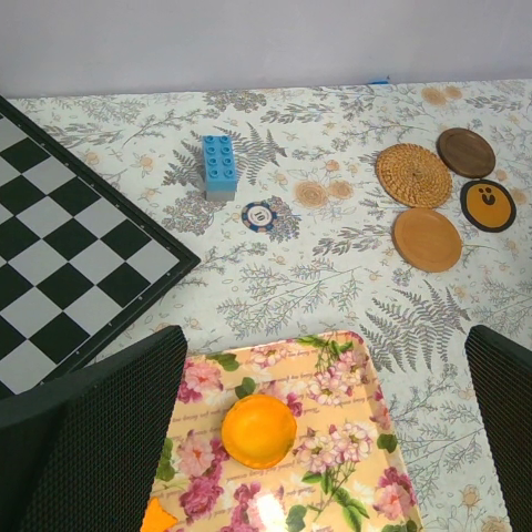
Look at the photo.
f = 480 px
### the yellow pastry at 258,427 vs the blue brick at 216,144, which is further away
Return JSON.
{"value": "blue brick"}

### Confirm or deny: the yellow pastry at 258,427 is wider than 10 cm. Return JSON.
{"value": false}

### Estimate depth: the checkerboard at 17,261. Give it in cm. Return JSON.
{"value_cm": 43.4}

